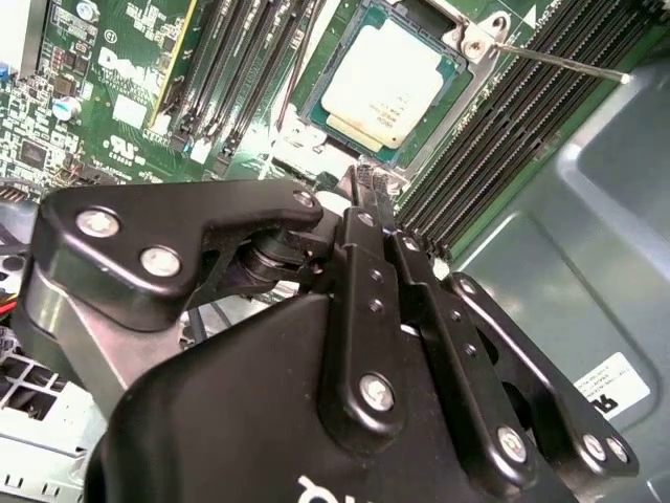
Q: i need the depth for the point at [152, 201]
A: About 0.083 m.
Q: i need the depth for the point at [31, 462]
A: About 0.212 m.
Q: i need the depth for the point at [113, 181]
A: About 0.212 m.
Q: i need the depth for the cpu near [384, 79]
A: About 0.176 m.
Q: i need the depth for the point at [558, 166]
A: About 0.199 m.
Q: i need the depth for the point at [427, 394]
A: About 0.083 m.
